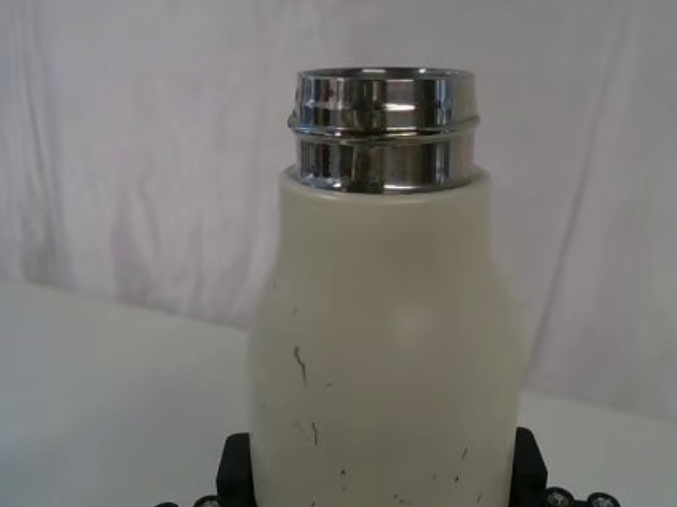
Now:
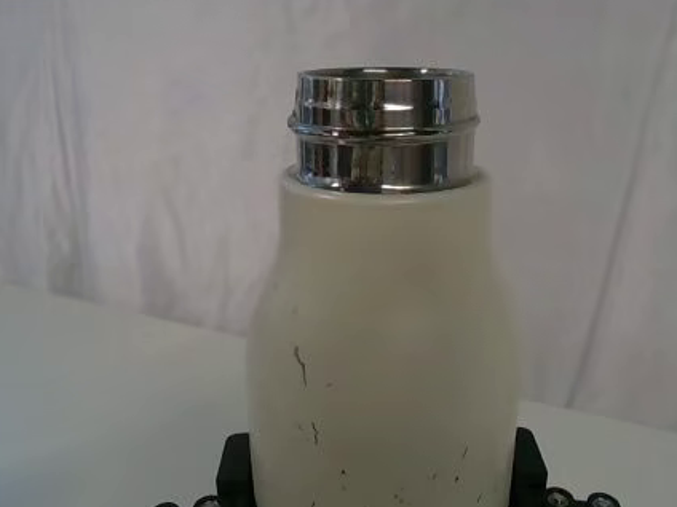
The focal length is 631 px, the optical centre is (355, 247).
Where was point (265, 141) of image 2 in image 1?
[237, 133]
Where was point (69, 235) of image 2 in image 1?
[43, 222]
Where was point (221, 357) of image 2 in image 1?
[195, 344]
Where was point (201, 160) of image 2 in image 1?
[175, 151]
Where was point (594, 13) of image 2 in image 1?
[551, 19]
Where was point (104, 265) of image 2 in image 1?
[79, 252]
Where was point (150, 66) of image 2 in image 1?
[123, 57]
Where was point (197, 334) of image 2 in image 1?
[171, 321]
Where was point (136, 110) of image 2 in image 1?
[109, 101]
